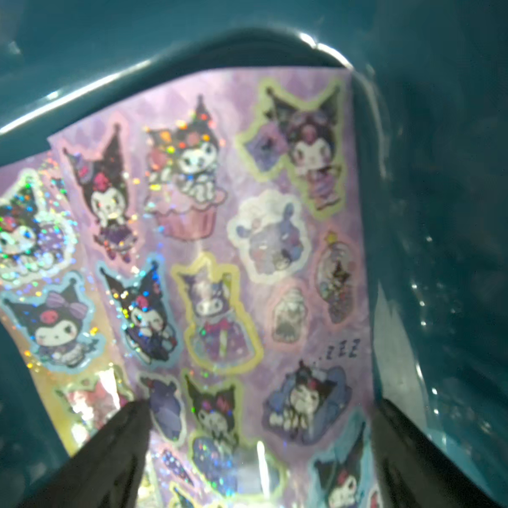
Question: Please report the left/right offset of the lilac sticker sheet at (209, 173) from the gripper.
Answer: 12 mm to the left, approximately.

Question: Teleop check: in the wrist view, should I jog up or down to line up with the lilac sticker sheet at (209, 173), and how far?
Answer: Moving 74 mm up aligns it.

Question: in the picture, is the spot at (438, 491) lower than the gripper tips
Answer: Yes.

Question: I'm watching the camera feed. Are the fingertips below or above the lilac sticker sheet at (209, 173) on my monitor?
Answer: In the image, the fingertips are below the lilac sticker sheet at (209, 173).

